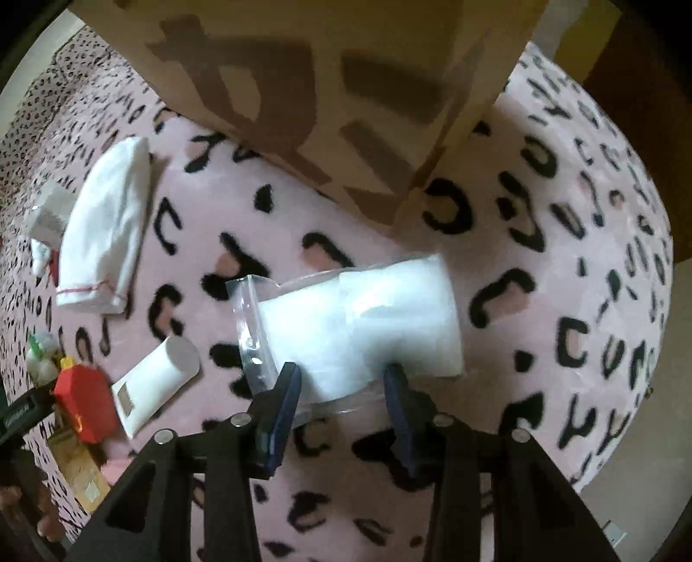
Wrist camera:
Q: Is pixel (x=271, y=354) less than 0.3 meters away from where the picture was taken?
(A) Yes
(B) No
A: A
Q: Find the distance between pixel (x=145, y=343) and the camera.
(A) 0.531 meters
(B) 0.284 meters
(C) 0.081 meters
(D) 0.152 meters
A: D
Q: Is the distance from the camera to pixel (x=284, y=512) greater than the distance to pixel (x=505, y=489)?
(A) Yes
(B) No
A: A
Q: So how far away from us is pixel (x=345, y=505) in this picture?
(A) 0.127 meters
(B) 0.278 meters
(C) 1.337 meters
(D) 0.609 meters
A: A
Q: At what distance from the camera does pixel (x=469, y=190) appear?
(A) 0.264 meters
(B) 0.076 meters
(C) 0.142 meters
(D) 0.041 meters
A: C
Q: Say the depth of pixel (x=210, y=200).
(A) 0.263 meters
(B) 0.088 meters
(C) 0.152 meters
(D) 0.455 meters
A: C
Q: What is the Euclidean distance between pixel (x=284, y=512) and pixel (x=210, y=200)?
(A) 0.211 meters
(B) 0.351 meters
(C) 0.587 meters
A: A
